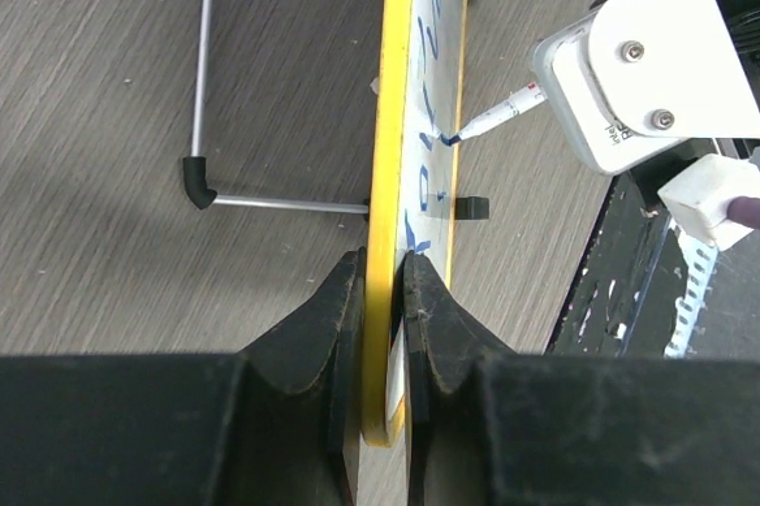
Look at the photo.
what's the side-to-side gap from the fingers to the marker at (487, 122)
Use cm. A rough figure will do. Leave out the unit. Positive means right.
5
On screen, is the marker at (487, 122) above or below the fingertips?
above
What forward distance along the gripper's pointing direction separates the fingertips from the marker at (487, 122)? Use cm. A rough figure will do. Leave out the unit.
11
